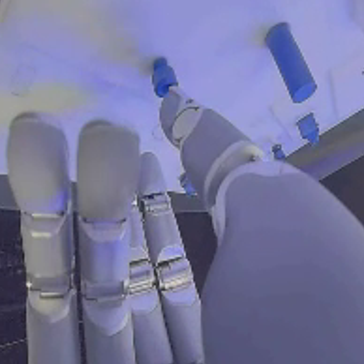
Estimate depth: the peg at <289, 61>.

5.1 in

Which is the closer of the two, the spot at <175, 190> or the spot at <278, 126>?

the spot at <278, 126>

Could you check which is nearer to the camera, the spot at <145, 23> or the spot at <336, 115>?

the spot at <145, 23>

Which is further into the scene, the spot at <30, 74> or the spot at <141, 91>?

the spot at <141, 91>

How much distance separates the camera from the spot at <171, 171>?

11.2 in

